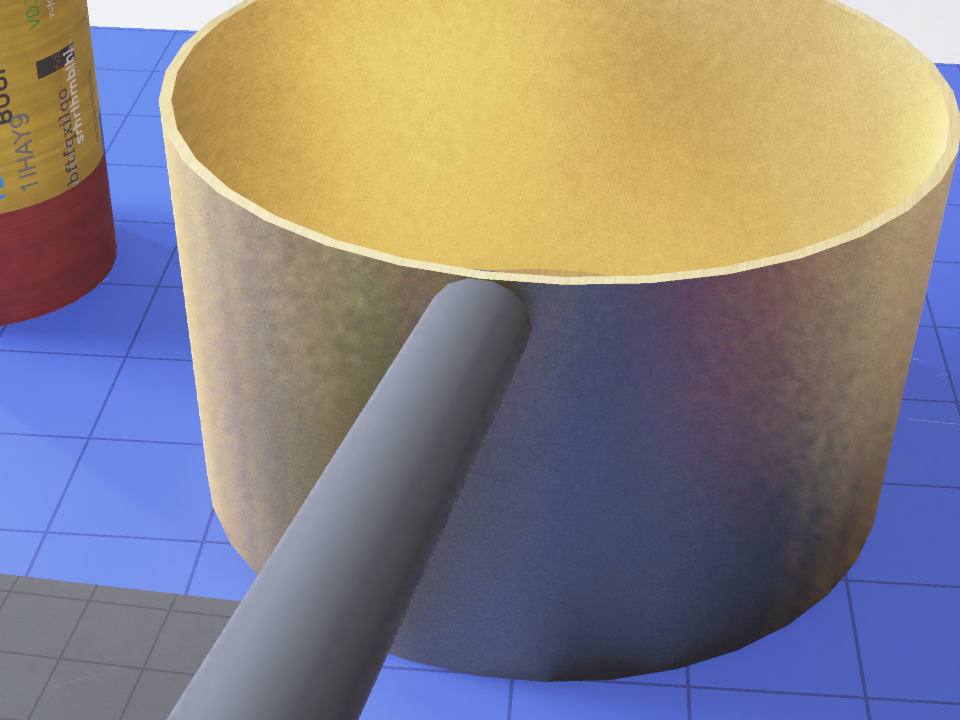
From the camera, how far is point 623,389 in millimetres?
353

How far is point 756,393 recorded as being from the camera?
0.364m

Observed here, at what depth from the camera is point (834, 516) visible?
1.349ft

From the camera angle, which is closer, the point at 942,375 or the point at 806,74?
the point at 806,74

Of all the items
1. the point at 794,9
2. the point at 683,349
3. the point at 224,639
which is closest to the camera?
the point at 224,639

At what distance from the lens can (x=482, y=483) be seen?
369mm

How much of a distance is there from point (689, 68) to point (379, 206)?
0.107 m

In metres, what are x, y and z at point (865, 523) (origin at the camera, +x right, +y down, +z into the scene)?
(0.102, 0.043, 0.436)

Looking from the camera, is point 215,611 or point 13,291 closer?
point 215,611

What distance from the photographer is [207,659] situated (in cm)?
21.6

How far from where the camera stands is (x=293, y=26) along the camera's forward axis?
478 mm

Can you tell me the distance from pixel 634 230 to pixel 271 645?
0.351m

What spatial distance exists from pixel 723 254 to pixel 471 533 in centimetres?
18.8

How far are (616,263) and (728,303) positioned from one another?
0.209 m

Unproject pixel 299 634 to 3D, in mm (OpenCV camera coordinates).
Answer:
(-23, 36, 215)

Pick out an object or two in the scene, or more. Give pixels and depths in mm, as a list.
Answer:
- pot [625, 395]: 354 mm

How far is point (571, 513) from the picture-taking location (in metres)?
0.372

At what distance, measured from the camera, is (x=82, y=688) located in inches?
15.70
